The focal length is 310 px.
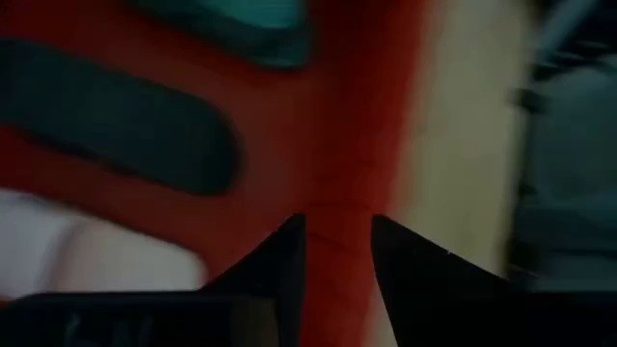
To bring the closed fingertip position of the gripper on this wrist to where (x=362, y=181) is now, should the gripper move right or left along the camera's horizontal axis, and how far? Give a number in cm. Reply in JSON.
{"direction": "right", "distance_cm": 3.3}

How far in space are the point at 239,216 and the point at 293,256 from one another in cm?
31.5

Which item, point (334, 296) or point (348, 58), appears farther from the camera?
point (348, 58)

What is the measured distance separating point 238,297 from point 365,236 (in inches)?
7.59

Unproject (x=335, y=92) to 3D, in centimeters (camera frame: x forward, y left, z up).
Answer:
(41.3, -3.2, 11.2)

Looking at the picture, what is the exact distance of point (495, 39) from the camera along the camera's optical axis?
0.483m

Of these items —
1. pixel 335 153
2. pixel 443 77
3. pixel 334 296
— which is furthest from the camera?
pixel 443 77

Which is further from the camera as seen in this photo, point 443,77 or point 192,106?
point 443,77

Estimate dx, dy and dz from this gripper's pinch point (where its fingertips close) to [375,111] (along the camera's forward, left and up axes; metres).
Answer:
(0.167, -0.047, 0.077)

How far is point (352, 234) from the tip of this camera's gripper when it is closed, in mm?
143

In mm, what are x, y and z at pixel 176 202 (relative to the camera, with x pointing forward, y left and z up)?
(362, 155, -31)

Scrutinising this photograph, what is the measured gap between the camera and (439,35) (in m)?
0.461

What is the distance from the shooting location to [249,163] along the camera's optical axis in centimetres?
38.4

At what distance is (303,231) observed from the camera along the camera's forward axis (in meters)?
0.093

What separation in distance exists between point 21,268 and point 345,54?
421 millimetres

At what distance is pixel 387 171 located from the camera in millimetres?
220

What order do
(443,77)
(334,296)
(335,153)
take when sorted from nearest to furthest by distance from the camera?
(334,296)
(335,153)
(443,77)

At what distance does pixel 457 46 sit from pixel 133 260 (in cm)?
51.6

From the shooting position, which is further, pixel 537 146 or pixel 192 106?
pixel 537 146

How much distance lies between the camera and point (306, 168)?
399 mm

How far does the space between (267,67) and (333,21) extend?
0.371 ft

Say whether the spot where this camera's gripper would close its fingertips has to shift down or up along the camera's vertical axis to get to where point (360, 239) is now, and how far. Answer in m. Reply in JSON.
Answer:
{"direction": "down", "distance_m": 0.027}

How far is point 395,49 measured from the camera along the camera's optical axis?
0.266 meters

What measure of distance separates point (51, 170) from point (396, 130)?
36.2 centimetres

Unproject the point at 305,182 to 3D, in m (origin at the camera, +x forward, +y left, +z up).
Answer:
(0.397, 0.007, -0.008)

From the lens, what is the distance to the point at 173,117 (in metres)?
0.294

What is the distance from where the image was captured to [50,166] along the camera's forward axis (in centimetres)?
33.6
